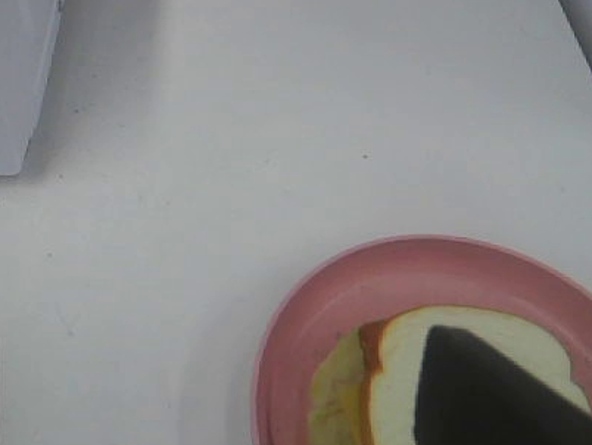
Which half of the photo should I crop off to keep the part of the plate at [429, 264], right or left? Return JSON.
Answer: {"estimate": "left"}
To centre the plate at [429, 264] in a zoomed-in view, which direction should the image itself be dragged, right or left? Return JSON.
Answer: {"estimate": "left"}
